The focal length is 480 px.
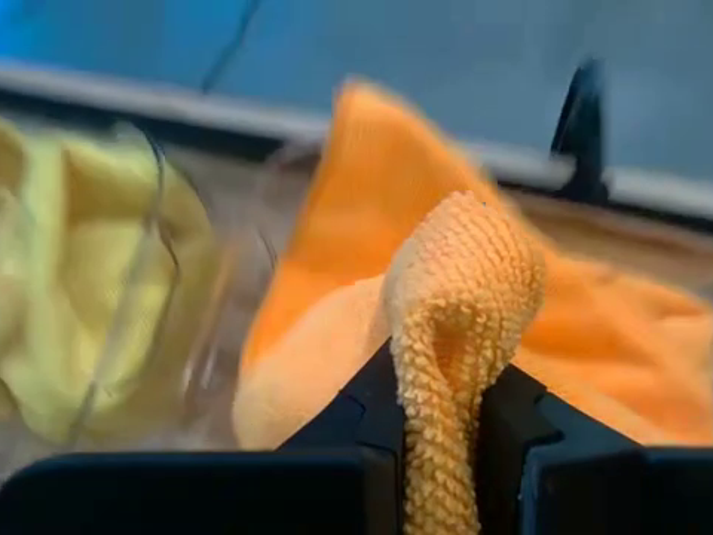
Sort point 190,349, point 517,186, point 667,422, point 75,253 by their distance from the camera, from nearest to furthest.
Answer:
point 667,422 → point 75,253 → point 517,186 → point 190,349

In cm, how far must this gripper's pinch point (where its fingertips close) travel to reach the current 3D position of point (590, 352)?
15.0

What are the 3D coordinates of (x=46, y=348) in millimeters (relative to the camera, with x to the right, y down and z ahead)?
(-140, 37, 226)

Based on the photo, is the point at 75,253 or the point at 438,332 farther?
the point at 75,253

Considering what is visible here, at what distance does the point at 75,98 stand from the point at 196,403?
248 millimetres

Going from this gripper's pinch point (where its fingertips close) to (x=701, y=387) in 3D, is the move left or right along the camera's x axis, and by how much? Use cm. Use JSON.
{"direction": "right", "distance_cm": 14.3}

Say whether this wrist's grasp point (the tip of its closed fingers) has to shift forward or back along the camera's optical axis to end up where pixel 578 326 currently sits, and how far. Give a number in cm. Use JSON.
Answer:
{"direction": "forward", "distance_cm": 11.6}

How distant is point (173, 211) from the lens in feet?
0.862

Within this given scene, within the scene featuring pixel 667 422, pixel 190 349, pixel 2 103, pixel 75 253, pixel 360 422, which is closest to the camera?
pixel 360 422

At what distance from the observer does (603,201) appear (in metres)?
0.253

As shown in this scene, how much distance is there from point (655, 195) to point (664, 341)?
0.263 ft

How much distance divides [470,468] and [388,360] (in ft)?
0.073

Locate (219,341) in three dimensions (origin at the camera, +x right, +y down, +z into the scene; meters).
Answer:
(-0.088, 0.047, 0.316)

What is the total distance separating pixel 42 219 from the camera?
0.237m

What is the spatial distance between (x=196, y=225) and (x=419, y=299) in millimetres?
221

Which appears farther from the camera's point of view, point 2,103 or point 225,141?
point 2,103

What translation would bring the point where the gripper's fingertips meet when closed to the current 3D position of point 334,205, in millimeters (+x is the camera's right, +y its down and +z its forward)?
(-28, -49, 130)

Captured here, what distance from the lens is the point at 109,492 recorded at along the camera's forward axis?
36mm

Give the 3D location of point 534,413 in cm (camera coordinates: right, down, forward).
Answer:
(2.5, 2.0, 6.5)

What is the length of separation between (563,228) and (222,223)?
21.9 centimetres

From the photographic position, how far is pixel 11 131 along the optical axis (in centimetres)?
27.2

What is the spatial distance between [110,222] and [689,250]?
31.0 cm

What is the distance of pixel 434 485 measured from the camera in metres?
0.067

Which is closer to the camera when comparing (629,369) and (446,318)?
(446,318)

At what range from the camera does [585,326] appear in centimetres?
22.4

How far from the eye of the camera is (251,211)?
32.9 cm

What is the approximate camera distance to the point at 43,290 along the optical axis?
23.1cm
